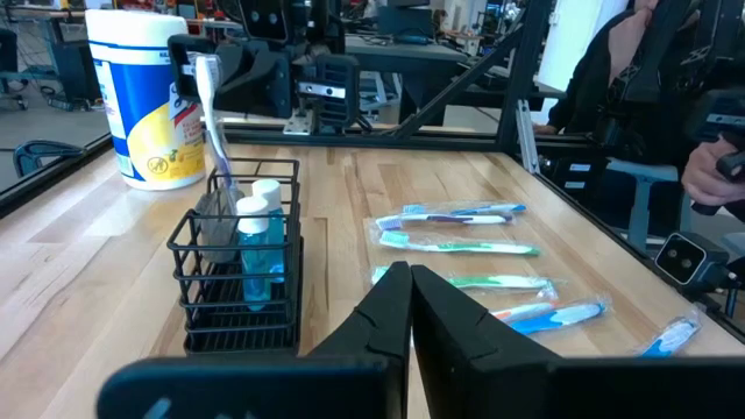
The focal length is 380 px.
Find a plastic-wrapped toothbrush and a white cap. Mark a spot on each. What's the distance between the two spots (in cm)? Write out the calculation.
Plastic-wrapped toothbrush: pixel (394, 239), depth ≈ 41.9 cm
White cap: pixel (252, 205), depth ≈ 26.6 cm
Offset across the image ≈ 11.3 cm
Depth offset = 41.9 - 26.6 = 15.3 cm
Distance = √(offset across the image² + depth offset²) = √(11.3² + 15.3²) = 19.0 cm
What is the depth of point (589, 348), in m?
0.308
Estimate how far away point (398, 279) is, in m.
0.093
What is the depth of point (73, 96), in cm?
290.1
